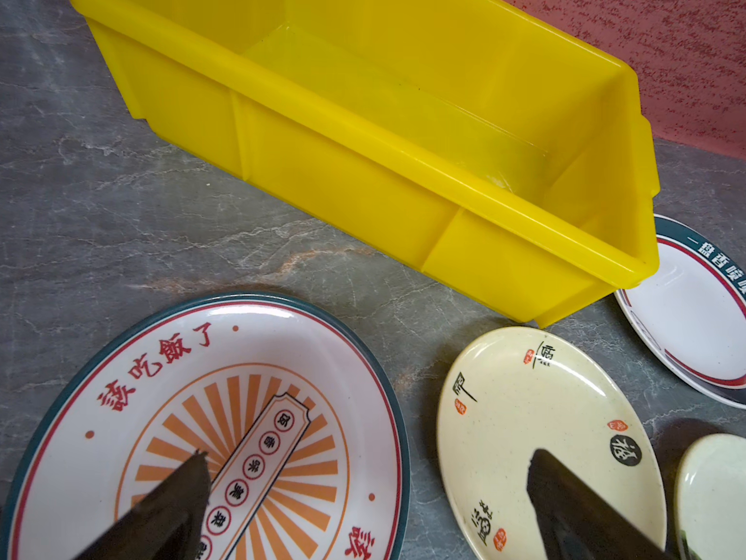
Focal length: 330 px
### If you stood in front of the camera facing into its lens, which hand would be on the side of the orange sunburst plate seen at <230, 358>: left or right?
right

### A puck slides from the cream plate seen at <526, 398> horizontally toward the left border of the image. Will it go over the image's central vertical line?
yes

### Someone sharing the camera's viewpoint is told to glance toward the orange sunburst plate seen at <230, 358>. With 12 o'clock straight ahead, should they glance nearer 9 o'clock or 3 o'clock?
9 o'clock

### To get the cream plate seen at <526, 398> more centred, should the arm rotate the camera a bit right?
yes

